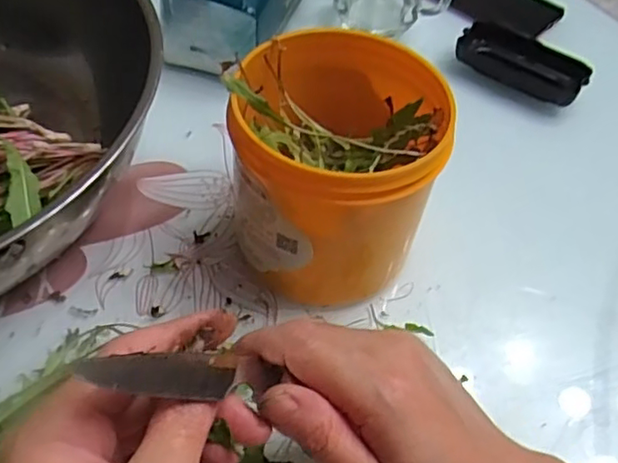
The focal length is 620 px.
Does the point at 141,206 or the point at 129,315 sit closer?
the point at 129,315

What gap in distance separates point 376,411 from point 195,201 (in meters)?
0.25

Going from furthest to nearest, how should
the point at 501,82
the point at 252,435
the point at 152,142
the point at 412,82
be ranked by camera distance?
the point at 501,82, the point at 152,142, the point at 412,82, the point at 252,435

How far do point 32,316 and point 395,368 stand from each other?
0.791ft

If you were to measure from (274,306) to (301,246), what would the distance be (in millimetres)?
65

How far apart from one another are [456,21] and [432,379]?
0.41m

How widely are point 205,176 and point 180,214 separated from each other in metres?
0.04

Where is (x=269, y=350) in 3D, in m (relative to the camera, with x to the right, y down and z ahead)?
(-0.016, 0.047, 0.246)

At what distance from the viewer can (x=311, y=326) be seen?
247 mm

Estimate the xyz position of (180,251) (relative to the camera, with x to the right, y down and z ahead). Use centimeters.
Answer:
(-8.5, 1.4, 41.1)

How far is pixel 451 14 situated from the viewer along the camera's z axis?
0.57 m

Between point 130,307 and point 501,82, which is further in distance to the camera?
point 501,82

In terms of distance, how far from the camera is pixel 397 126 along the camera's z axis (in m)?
0.34

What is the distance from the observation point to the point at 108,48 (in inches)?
17.97

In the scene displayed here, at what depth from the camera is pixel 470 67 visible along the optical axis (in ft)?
1.82

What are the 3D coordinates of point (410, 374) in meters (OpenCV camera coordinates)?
(0.040, 0.056, 0.243)

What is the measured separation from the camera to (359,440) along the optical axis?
0.23 m

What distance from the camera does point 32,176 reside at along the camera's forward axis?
383 millimetres

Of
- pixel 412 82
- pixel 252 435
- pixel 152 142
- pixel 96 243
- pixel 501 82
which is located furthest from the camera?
pixel 501 82

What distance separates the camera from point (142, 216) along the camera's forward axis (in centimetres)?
43.0

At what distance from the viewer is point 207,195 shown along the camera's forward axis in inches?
17.60

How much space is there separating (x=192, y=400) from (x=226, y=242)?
21.4 cm

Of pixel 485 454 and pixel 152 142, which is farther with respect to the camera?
pixel 152 142
